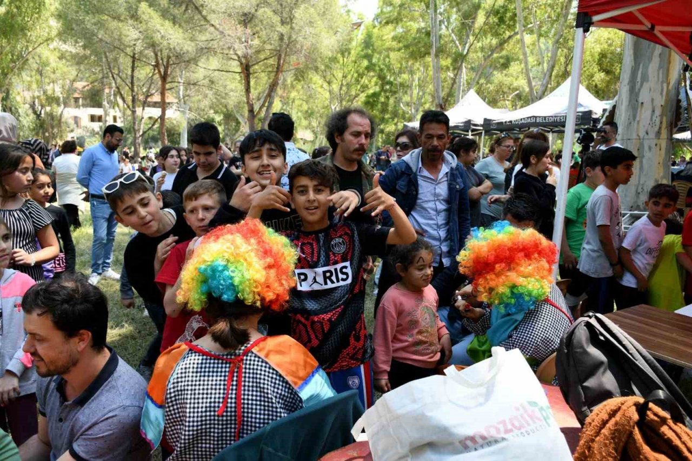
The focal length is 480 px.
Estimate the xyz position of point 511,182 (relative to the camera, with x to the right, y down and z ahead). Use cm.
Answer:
(203, -58, 593)

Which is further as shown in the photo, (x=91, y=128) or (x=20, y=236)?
(x=91, y=128)

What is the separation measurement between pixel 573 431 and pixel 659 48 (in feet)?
22.1

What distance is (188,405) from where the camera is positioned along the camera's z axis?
1627mm

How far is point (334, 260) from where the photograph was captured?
2.29 meters

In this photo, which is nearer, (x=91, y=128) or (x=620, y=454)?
(x=620, y=454)

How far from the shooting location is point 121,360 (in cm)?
201

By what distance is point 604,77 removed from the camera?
26047 millimetres

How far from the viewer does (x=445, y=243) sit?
3.86 m

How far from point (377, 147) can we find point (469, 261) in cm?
4972

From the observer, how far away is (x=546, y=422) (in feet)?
3.88

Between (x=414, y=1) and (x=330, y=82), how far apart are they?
47.7ft

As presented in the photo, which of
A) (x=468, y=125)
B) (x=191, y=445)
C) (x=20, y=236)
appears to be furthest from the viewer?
(x=468, y=125)

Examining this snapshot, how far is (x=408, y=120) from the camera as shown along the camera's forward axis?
4028 centimetres

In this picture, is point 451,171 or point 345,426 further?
point 451,171

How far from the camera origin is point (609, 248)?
424cm

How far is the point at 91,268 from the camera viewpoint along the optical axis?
283 inches

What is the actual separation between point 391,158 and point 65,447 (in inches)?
992

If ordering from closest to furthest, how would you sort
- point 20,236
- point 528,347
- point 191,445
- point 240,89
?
point 191,445 → point 528,347 → point 20,236 → point 240,89

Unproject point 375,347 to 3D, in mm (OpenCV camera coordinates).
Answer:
(174, 689, 2855)

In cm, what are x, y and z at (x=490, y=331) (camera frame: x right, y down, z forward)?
(74, 51, 247)

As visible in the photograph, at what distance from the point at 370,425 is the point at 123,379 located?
1.12 m

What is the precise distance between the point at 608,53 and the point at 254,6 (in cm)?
1864
